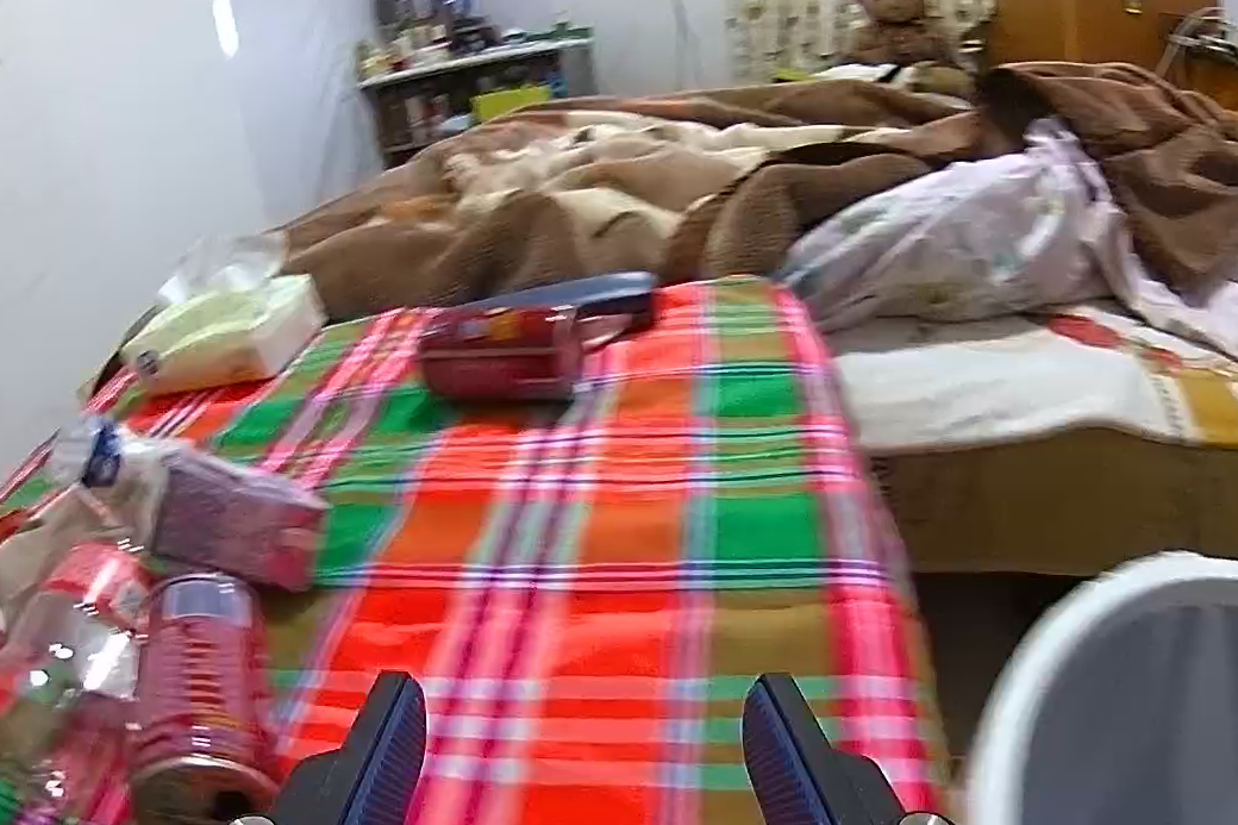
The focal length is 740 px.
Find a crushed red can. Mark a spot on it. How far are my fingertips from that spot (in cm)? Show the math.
Where the fingertips would meet: at (581, 714), depth ≈ 12.9 cm
Crushed red can: at (485, 351), depth ≈ 36.9 cm
Forward = object depth − fingertip depth = 36.9 − 12.9 = 24.0 cm
Right of the fingertips ≈ -4.7 cm
Down from the fingertips ≈ -11.8 cm
Total distance = √(forward² + right² + down²) = √(24.0² + (-4.7)² + (-11.8)²) = 27.2 cm
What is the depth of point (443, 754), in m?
0.218
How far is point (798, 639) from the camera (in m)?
0.232
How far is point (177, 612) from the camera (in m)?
0.213
